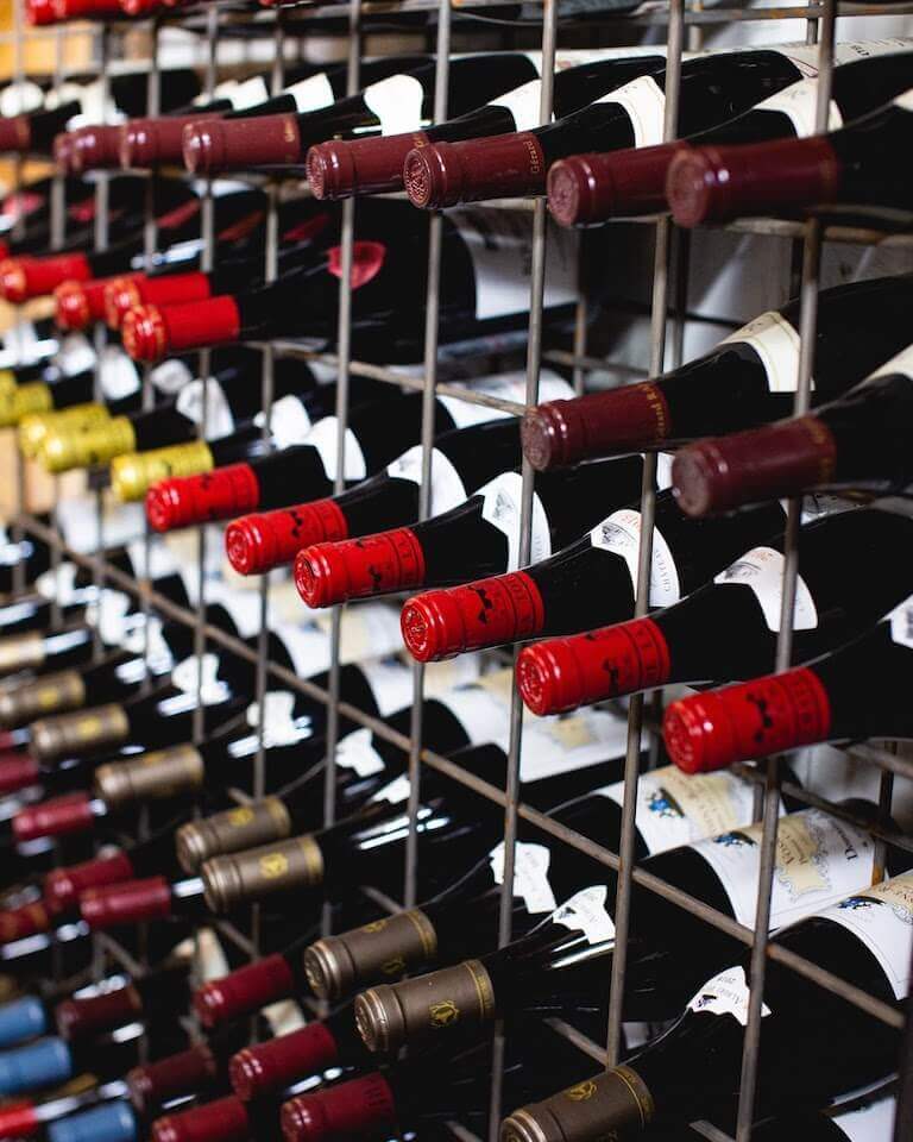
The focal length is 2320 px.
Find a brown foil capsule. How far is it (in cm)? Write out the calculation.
Location: (426, 1008)
Edge pixels: (358, 1027), (493, 989)
Size in the image = √((493 − 358)² + (1027 − 989)²) = 140 px
Real size ≈ 5.7 cm
Depth = focal length × real size / size in the image = 2320 × 5.7 / 140 = 94.5 cm
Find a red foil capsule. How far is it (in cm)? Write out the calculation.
Location: (747, 721)
Edge pixels: (666, 742), (828, 700)
Size in the image = √((828 − 666)² + (742 − 700)²) = 167 px
Real size ≈ 5.8 cm
Depth = focal length × real size / size in the image = 2320 × 5.8 / 167 = 80.6 cm
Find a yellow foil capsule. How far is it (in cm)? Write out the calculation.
Location: (157, 468)
Edge pixels: (111, 482), (211, 452)
Size in the image = √((211 − 111)² + (482 − 452)²) = 104 px
Real size ≈ 5.4 cm
Depth = focal length × real size / size in the image = 2320 × 5.4 / 104 = 120.5 cm
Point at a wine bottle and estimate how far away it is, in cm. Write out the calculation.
Location: (378, 293)
Edge pixels: (125, 336), (574, 257)
Size in the image = √((574 − 125)² + (336 − 257)²) = 456 px
Real size ≈ 22.3 cm
Depth = focal length × real size / size in the image = 2320 × 22.3 / 456 = 113.5 cm
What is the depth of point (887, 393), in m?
0.805
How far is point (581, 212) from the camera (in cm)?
82.3
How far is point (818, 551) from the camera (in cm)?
90.3
